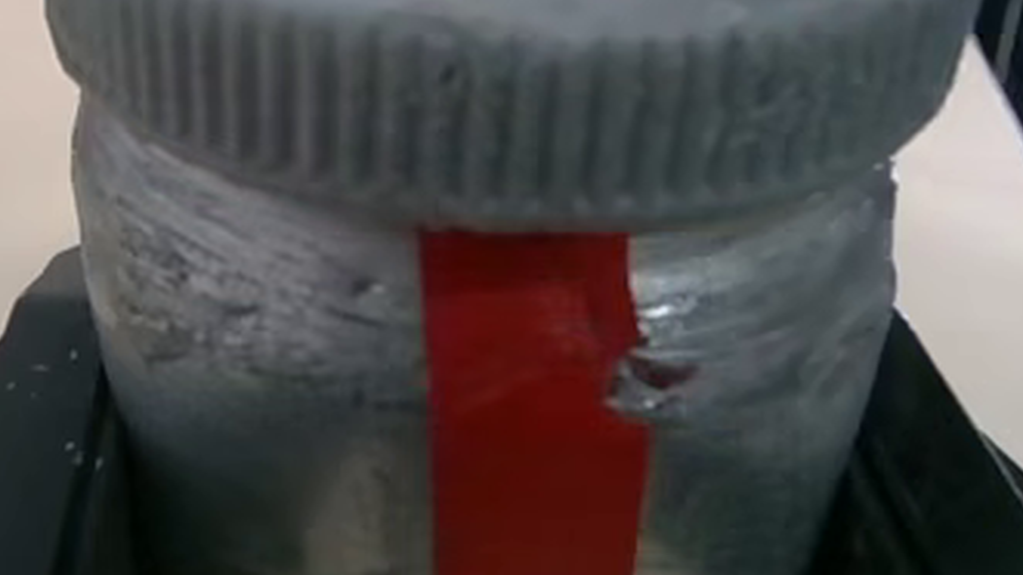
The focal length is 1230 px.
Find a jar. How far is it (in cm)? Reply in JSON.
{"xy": [502, 530], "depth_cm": 5.9}
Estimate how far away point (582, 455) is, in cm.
5.7
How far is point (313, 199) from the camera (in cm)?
5.5
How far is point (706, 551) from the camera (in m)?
0.06
